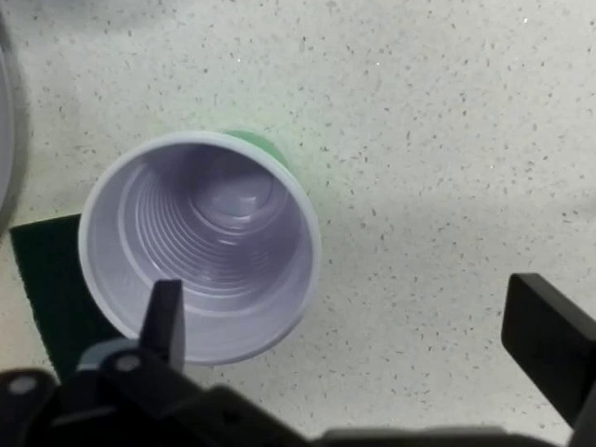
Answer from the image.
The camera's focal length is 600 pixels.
(1) How much distance lies between the spot at pixel x=515, y=237 and the lilac cup at x=235, y=268, point to point (centimetres)? Number only.
Solution: 16.8
(2) nearer the camera? the spot at pixel x=515, y=237 or the lilac cup at x=235, y=268
Solution: lilac cup at x=235, y=268
(3) What is the depth value of the spot at pixel x=139, y=201 (centimetres)? Number only.
Solution: 24.7
(4) How far is the spot at pixel x=340, y=88 from where the picture was taken (centimetres)? Number only.
Solution: 33.2
(5) what's the gap in depth from the spot at pixel x=580, y=363 to the spot at pixel x=80, y=55
In centimetres, please. Number only.
Solution: 19.4
(6) From the camera, how far is the spot at pixel x=167, y=27 (centimetres)? Number only.
Solution: 32.3
(7) How distant is the spot at pixel x=167, y=27 from the spot at pixel x=340, y=88 (centimetres)? Number only.
Solution: 10.0
(8) What depth does the camera see the spot at pixel x=559, y=383 at (centimetres)? Number only.
Solution: 14.0
